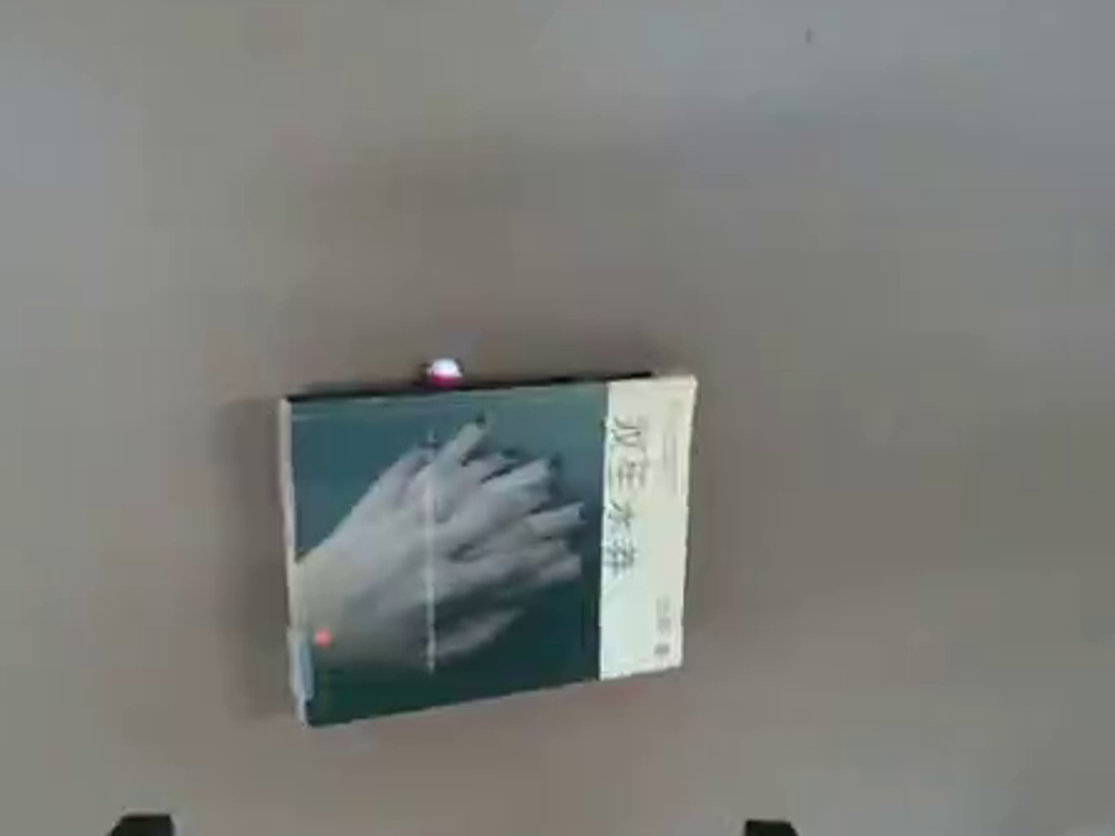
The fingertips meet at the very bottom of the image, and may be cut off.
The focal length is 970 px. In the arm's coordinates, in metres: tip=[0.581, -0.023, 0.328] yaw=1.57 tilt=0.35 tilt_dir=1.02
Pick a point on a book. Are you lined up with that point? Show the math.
Book: at (487, 537)
Going straight down, the gripper lands at: (306, 442)
Gap right in the picture ≈ 0.085 m
Gap up in the picture ≈ -0.058 m
Picture right, in the arm's axes = (cos(yaw), sin(yaw)) = (cos(1.57), sin(1.57)) = (0.001, 1.000)
Picture up, in the arm's axes = (-sin(yaw), cos(yaw)) = (-1.000, 0.001)
Move = gap right * picture right + gap up * picture up = 0.085 * (0.001, 1.000) + (-0.058) * (-1.000, 0.001) = (0.058, 0.085) m
Target = tip + move = (0.581, -0.023) + (0.058, 0.085) = (0.639, 0.062) m
Length of the move = sqrt(0.058^2 + 0.085^2) = 0.103 m
Lined up (within 0.02 m)? 0.103 >= 0.02, so no
